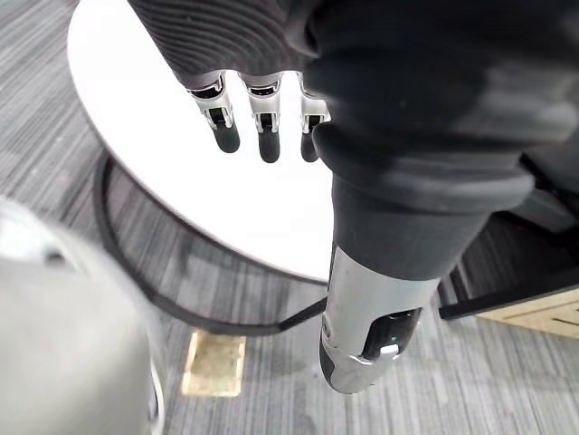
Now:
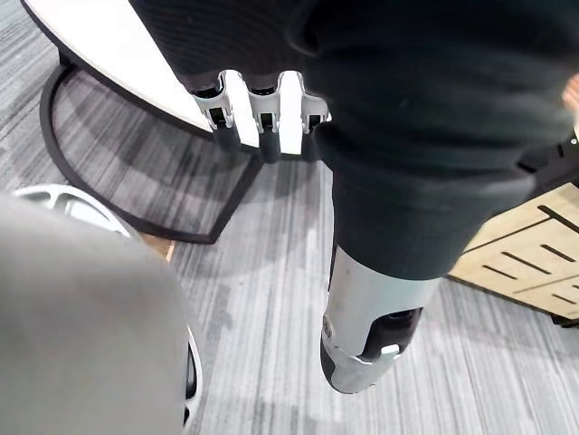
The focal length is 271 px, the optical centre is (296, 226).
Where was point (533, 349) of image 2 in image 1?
out of view
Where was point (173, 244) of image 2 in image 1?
[243, 341]
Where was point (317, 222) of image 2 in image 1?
hidden
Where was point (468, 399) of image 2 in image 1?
out of view
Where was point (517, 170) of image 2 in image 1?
on the gripper
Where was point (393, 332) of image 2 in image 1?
on the gripper
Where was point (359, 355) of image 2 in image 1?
on the gripper
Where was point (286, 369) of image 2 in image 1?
out of view
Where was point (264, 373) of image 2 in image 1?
out of view
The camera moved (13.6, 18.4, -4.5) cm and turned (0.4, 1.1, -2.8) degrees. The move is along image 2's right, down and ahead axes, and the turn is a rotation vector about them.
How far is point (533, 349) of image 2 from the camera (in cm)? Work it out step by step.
Same point in image 1: out of view, so can't triangulate
Depth by eye: about 105.5 cm
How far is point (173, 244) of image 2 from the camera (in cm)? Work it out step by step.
Same point in image 1: (243, 341)
Lens distortion: small
Without the rotation = (243, 341) rotated by (-0.4, -1.1, 2.8) degrees = (232, 341)
Shift in y = 341 - 244 = 97 px
Pixels from centre = 341 - 226 = 115 px
Depth = (focal length * move down - pixels from centre * move ahead) / shift = (271 * 18.4 - 115 * (-4.5)) / 97 = (4986.4 - (-517.5)) / 97 = 5503.9 / 97 = 56.7 cm
